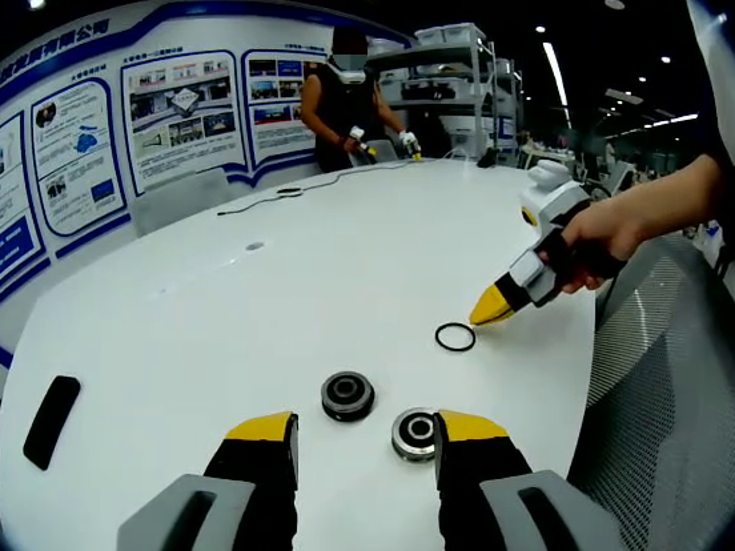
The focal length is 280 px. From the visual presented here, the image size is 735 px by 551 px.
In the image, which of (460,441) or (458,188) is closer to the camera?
(460,441)

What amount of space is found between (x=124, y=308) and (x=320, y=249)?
40.4 centimetres

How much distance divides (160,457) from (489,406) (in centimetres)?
30.0

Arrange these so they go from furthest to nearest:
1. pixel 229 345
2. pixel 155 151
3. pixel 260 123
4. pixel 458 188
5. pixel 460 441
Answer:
pixel 260 123
pixel 155 151
pixel 458 188
pixel 229 345
pixel 460 441

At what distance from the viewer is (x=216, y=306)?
0.372 m

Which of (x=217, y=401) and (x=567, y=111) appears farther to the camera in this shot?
(x=567, y=111)

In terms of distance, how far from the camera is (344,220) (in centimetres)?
66.0

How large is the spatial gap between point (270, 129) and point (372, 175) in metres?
1.522

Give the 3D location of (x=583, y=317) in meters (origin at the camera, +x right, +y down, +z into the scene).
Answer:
(0.287, 0.053, 0.290)

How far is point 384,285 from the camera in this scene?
392mm

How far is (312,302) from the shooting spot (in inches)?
14.46

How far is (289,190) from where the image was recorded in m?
1.000

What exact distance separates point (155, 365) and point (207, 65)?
231.2cm

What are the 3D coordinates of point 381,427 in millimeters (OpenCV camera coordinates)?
(12, 123, 204)

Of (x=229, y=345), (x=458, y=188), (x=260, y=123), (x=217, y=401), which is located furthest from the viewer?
(x=260, y=123)

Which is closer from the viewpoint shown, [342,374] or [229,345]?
[342,374]

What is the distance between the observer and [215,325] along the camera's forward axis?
332 millimetres

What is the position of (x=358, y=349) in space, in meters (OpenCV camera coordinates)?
(-0.009, 0.077, 0.287)

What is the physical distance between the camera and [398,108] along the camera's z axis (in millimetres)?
2558

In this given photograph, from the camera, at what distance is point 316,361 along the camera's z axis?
0.274 m

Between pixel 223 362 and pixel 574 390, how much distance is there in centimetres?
36.9

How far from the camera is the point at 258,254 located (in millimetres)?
519

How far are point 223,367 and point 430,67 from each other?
421.9cm
